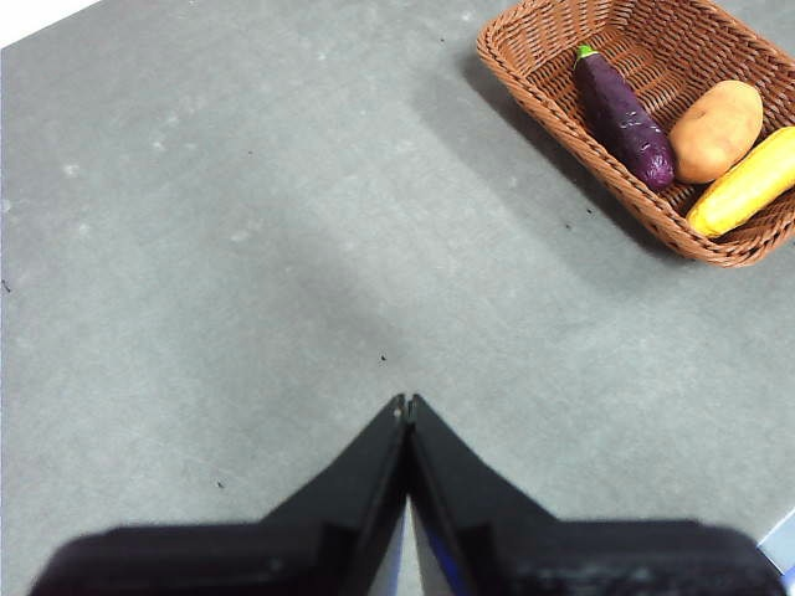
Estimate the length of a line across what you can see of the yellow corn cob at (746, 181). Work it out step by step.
Actual span ≈ 3.8 cm
Edges: (734, 166), (766, 204)
Apparent span = √((766 - 734)² + (204 - 166)²) = 50 px
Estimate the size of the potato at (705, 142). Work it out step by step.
Actual span ≈ 9.0 cm
Edges: (676, 171), (757, 91)
Apparent span = √((757 - 676)² + (171 - 91)²) = 114 px
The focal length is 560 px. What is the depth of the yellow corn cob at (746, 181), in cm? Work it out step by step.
Depth = focal length × actual span / apparent span = 560 × 3.8 / 50 = 42.6 cm
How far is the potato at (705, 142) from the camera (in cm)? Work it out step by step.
Depth = focal length × actual span / apparent span = 560 × 9.0 / 114 = 44.2 cm
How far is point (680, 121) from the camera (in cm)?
47.1
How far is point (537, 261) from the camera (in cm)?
46.6
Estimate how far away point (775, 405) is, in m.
0.410
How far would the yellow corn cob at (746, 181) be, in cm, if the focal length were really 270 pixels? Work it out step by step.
Depth = focal length × actual span / apparent span = 270 × 3.8 / 50 = 20.5 cm
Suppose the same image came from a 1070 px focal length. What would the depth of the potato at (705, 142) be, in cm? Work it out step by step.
Depth = focal length × actual span / apparent span = 1070 × 9.0 / 114 = 84.5 cm
